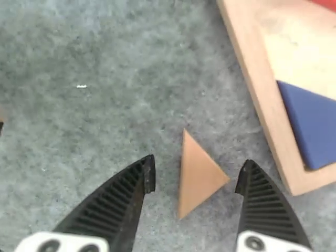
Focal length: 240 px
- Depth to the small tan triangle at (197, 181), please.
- 0.122 m
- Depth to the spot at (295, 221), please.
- 0.084 m
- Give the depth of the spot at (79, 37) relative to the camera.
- 0.111 m
